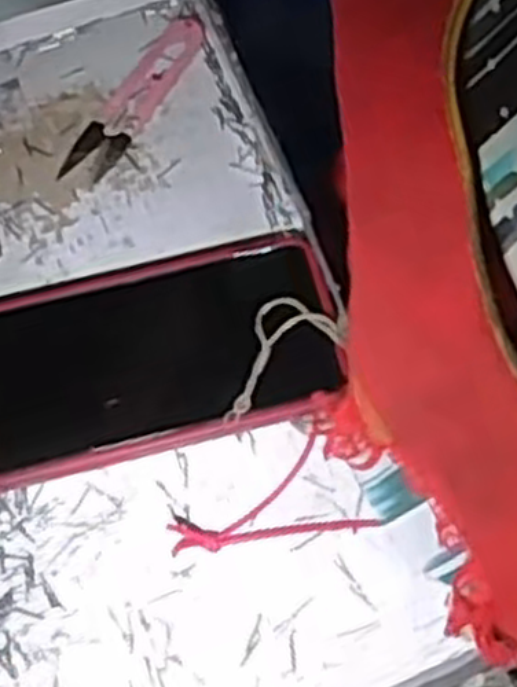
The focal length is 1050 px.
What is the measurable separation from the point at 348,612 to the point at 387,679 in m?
0.027

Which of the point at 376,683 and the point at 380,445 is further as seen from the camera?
the point at 376,683

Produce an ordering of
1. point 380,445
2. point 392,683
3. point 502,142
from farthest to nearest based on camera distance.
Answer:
1. point 392,683
2. point 380,445
3. point 502,142

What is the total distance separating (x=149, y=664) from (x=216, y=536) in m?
0.049

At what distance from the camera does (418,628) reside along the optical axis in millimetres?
395

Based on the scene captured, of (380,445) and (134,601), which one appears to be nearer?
(380,445)

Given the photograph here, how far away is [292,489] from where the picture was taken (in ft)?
1.377

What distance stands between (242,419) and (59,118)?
17.9cm

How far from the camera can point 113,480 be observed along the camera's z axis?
0.421 meters

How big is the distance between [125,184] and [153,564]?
17.0 cm

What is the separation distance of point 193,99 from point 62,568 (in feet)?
0.720

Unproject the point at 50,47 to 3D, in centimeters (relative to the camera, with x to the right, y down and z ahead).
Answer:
(-10.2, -14.5, 50.8)

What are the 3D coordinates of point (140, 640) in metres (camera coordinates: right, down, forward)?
(-0.042, 0.106, 0.399)

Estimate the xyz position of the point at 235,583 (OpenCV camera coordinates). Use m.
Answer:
(-0.008, 0.088, 0.403)

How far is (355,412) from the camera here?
1.075 ft

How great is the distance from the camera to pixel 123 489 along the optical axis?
1.378ft

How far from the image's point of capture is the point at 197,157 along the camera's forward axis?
19.01 inches

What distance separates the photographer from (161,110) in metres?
0.490

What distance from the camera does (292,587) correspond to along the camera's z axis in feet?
1.323

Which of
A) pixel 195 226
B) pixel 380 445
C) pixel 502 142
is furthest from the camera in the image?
pixel 195 226

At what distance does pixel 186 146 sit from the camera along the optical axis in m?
0.485

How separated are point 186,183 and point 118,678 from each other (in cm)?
20.8
